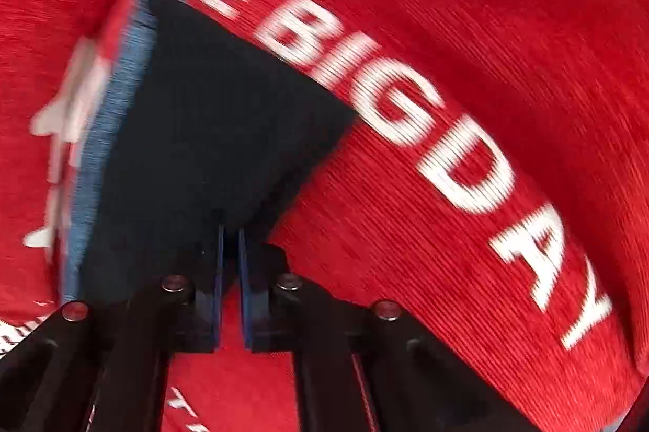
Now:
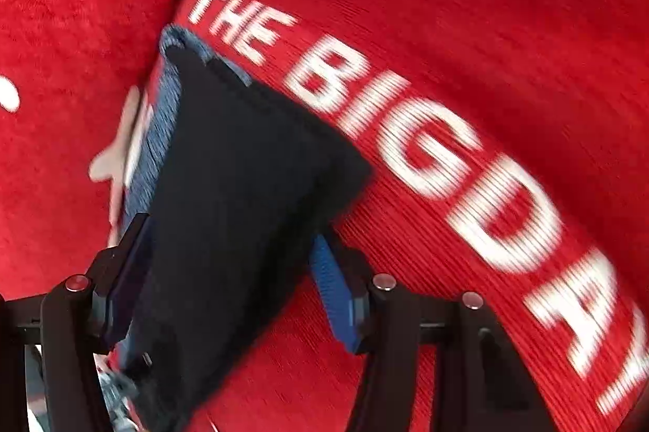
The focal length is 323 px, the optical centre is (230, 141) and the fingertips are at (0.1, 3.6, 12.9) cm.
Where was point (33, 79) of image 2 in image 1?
out of view
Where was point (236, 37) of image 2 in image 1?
out of view
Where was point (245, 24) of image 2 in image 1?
out of view
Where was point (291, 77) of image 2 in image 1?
[262, 30]
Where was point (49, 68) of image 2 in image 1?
[3, 15]
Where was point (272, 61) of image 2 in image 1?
[243, 15]
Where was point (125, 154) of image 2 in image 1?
[67, 110]
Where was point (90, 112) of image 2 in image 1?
[41, 62]
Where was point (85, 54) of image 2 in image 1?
[42, 1]
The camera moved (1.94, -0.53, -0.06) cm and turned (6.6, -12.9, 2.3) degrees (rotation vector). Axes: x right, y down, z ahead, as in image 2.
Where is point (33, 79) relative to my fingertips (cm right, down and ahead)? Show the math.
In image 1: out of view, so can't triangulate
Depth by eye ~ 22.4 cm
Right of the camera ~ -16.1 cm
Down from the camera ~ -5.0 cm
From the fingertips = (right, down, depth) - fingertips = (-16.1, -5.0, 22.4) - (0.1, 3.6, 12.9) = (-16.2, -8.6, 9.5) cm
Between the fingers? no
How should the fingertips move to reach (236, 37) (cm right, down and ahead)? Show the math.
In image 1: out of view, so can't triangulate
Depth by eye ~ 15.9 cm
Right of the camera ~ 0.3 cm
Down from the camera ~ -5.3 cm
From the fingertips = (right, down, depth) - fingertips = (0.3, -5.3, 15.9) - (0.1, 3.6, 12.9) = (0.2, -8.9, 3.0) cm
Between the fingers? no
